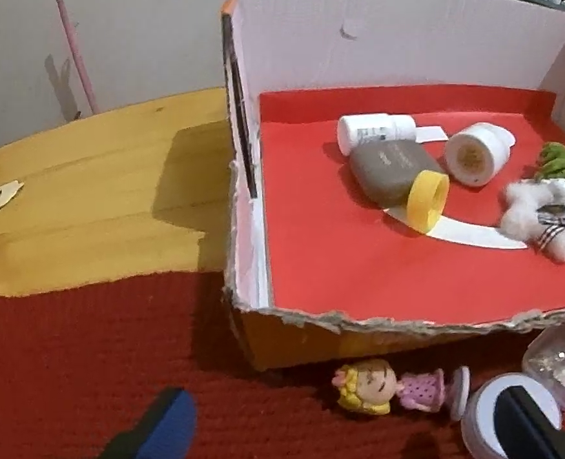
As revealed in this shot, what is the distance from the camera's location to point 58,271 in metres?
0.219

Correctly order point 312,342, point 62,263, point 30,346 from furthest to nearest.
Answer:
point 62,263 → point 30,346 → point 312,342

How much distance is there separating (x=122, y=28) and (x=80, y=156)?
40.47 inches

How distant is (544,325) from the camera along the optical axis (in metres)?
0.108

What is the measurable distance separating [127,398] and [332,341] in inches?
3.74

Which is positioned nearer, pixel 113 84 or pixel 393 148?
pixel 393 148

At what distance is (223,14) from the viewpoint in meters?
0.146

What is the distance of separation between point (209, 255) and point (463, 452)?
0.157m

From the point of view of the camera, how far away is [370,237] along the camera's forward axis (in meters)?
0.199

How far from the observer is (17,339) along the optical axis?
18.0cm

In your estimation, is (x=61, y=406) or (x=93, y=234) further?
(x=93, y=234)

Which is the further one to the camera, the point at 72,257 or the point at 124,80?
the point at 124,80

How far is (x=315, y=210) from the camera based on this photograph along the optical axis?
0.726 feet

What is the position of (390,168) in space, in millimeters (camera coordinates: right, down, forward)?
(59, -35, 215)

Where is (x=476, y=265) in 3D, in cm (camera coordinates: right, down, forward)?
(9.4, 1.6, 17.7)

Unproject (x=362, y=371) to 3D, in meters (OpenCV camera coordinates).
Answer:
(0.028, 0.050, 0.132)

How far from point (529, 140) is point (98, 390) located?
1.094 ft

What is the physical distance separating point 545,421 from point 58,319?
0.219 metres

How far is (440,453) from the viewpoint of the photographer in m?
0.119

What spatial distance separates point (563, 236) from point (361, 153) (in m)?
0.124

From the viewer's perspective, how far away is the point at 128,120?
367 mm

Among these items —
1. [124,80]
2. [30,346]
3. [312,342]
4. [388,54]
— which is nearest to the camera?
[312,342]

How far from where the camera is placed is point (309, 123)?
0.966 ft
